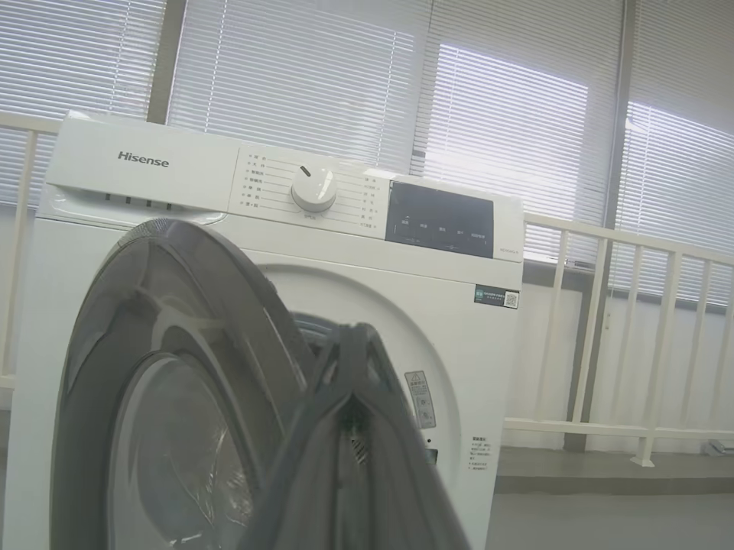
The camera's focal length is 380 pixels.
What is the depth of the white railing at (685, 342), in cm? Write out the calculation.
Actual size ≈ 87.6 cm
Edge pixels: (667, 438), (704, 249)
Apparent size = √((704 − 667)² + (438 − 249)²) = 193 px
Depth = focal length × actual size / apparent size = 380 × 87.6 / 193 = 172.5 cm
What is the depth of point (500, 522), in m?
1.188
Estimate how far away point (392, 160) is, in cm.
159.3
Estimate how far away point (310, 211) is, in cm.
46.6
